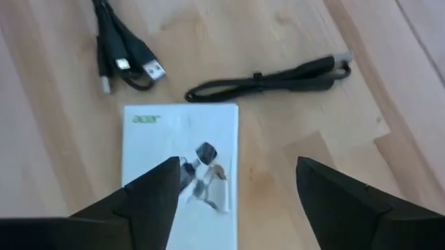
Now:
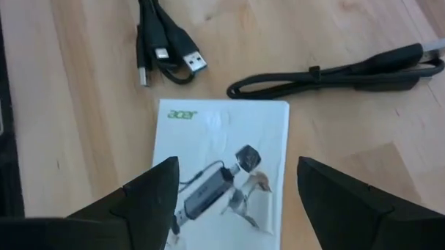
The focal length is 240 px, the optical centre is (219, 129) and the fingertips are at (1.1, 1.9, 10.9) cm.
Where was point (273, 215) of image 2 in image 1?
[230, 198]
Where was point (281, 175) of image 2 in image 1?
[234, 165]
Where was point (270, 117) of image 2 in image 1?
[222, 117]
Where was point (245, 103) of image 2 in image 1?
[201, 106]
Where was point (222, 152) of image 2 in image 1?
[184, 150]
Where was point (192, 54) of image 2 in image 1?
[151, 64]
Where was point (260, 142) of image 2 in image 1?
[216, 139]
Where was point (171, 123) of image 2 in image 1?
[137, 127]
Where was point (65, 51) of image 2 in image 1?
[18, 59]
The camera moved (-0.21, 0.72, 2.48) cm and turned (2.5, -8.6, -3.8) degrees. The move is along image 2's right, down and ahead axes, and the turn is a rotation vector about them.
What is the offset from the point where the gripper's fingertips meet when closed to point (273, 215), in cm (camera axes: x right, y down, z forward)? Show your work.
Match in image 1: (230, 198)
Lens distortion: small
With the camera's turn undone = (230, 198) rotated by (-2.5, 8.6, 3.8) degrees = (262, 213)
Disparity in x = 262 − 273 = -11 px
Pixels from centre = 262 − 219 = 43 px
Depth = (focal length × move right − pixels from centre × move ahead) / disparity = (240 × (-0.21) − 43 × 2.48) / (-11) = (-50.4 − 106.64) / (-11) = -157.04 / (-11) = 14.3 cm
Right of the camera = (x − centre x) × depth / focal length = (273 − 219) × 14.3 / 240 = 3.2 cm
Down from the camera = (y − centre y) × depth / focal length = (215 − 129) × 14.3 / 240 = 5.1 cm
Offset = (right, down, depth) − fingertips = (3.2, 5.1, 14.3) − (1.1, 1.9, 10.9) = (2.1, 3.2, 3.4) cm
Between the fingers? no
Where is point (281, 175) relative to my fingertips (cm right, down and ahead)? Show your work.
Match in image 1: (234, 165)
Lens distortion: small
With the camera's turn undone = (234, 165) rotated by (-2.5, 8.6, 3.8) degrees = (268, 179)
Disparity in x = 268 − 281 = -13 px
Pixels from centre = 268 − 219 = 49 px
Depth = (focal length × move right − pixels from centre × move ahead) / disparity = (240 × (-0.21) − 49 × 2.48) / (-13) = (-50.4 − 121.52) / (-13) = -171.92 / (-13) = 13.2 cm
Right of the camera = (x − centre x) × depth / focal length = (281 − 219) × 13.2 / 240 = 3.4 cm
Down from the camera = (y − centre y) × depth / focal length = (175 − 129) × 13.2 / 240 = 2.5 cm
Offset = (right, down, depth) − fingertips = (3.4, 2.5, 13.2) − (1.1, 1.9, 10.9) = (2.3, 0.6, 2.3) cm
Between the fingers? no
